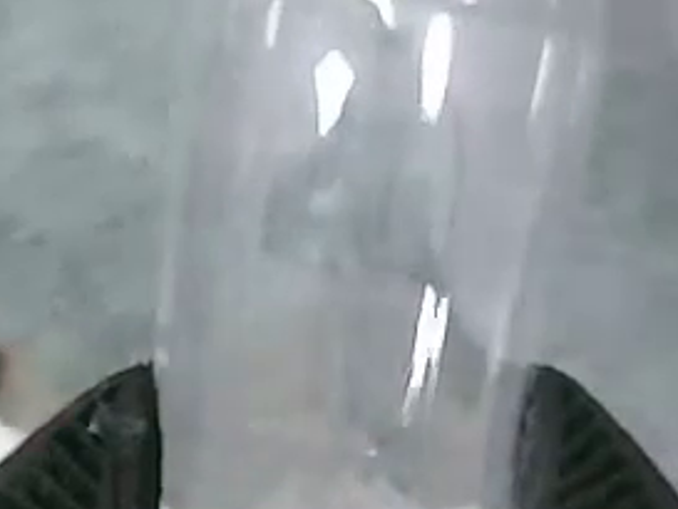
**Question:** What margin of depth does the point at (x=676, y=152) have over the point at (x=127, y=418) (centimetres)?
**Answer:** around 8.2 cm

**Question:** How far is the point at (x=145, y=314) away from the point at (x=85, y=162) (centimetres)?
**Answer:** around 3.3 cm

**Question:** Depth reading at the point at (x=587, y=204) (centimetres)?
**Answer:** around 20.8 cm

